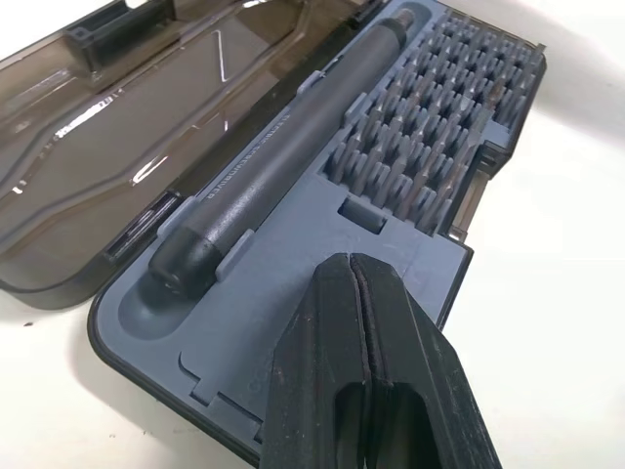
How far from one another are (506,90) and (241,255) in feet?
0.425

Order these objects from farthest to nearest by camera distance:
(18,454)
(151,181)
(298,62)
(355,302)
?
1. (298,62)
2. (151,181)
3. (18,454)
4. (355,302)

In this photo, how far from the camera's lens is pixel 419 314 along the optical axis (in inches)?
2.79

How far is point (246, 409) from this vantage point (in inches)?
3.33

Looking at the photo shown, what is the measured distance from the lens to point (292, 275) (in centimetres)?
10.4

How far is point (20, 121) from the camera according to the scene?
0.128 meters

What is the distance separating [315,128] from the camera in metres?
0.121

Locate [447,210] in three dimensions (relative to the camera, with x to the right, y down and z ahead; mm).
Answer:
(44, -8, 124)

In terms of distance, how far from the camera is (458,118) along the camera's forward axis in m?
0.142

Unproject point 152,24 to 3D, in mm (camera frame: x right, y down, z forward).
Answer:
(-66, -88, 158)

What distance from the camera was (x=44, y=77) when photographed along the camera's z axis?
0.140 meters

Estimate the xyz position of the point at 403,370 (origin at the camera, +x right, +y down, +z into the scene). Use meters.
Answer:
(0.014, 0.020, 0.057)

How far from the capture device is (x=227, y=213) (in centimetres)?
10.0

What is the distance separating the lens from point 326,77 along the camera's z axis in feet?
0.441

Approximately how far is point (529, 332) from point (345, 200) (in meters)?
0.075

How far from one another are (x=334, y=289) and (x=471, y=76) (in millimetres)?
125

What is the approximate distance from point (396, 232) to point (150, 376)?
0.251 ft

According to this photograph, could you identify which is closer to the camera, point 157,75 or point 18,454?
point 18,454

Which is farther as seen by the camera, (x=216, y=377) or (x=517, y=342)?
(x=517, y=342)

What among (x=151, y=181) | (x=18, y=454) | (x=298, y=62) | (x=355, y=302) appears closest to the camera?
(x=355, y=302)

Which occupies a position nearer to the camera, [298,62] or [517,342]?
[517,342]

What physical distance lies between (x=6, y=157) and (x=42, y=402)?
0.075 meters
